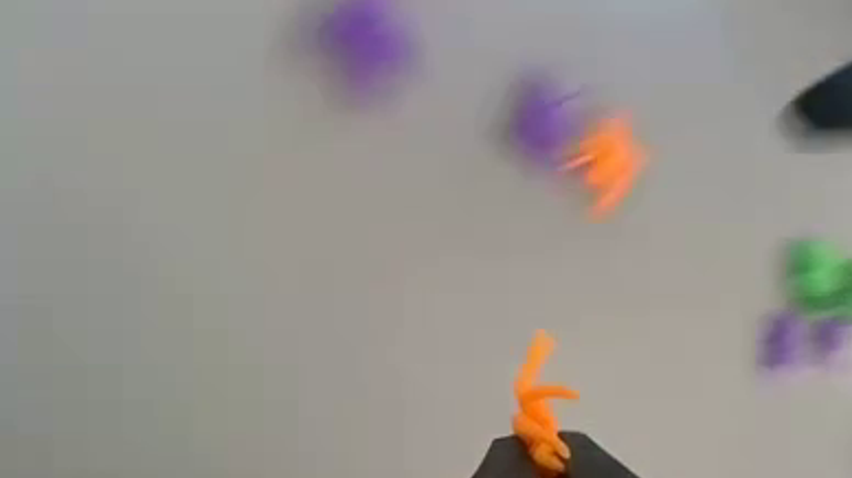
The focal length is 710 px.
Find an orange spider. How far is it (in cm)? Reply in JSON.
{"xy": [611, 158], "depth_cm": 23.5}
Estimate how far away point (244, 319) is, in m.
0.168
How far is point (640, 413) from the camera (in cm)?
25.8
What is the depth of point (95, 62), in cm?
14.5
